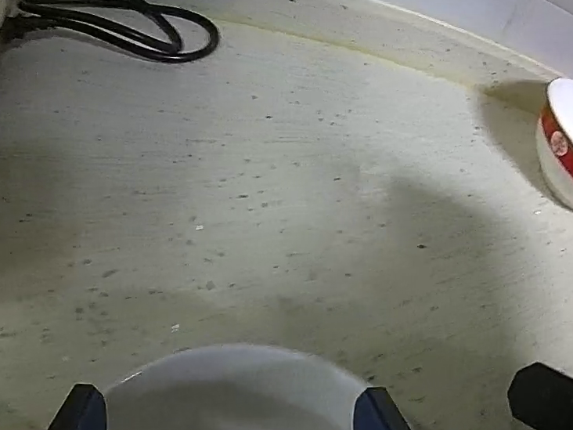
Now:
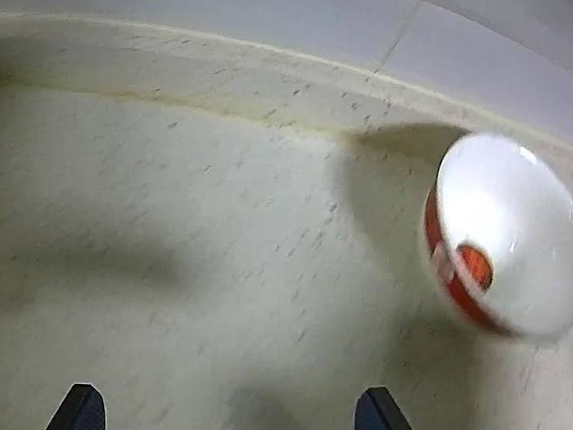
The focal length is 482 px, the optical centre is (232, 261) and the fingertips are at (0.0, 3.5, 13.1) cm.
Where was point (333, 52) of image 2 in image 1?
[470, 24]
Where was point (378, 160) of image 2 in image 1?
[501, 107]
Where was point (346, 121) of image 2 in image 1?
[479, 77]
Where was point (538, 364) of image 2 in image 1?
out of view
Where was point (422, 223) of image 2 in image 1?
[540, 127]
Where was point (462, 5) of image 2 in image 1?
out of view
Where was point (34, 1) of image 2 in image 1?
out of view
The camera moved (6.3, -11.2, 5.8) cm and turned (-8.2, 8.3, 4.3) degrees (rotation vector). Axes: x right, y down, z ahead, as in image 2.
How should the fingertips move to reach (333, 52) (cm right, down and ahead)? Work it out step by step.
In image 1: (470, 24)
Lens distortion: too large to triangulate
Depth ≈ 20.9 cm
Right of the camera ≈ 4.8 cm
Down from the camera ≈ -9.9 cm
From the fingertips = (right, down, depth) - fingertips = (4.8, -9.9, 20.9) - (0.0, 3.5, 13.1) = (4.8, -13.4, 7.8) cm
Would the fingertips close on that exact spot? no
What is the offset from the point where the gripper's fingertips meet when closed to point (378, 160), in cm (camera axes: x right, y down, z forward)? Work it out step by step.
In image 1: (501, 107)
Lens distortion: too large to triangulate
Depth ≈ 23.8 cm
Right of the camera ≈ 7.6 cm
Down from the camera ≈ -5.2 cm
From the fingertips = (right, down, depth) - fingertips = (7.6, -5.2, 23.8) - (0.0, 3.5, 13.1) = (7.6, -8.7, 10.7) cm
Would the fingertips close on that exact spot? no
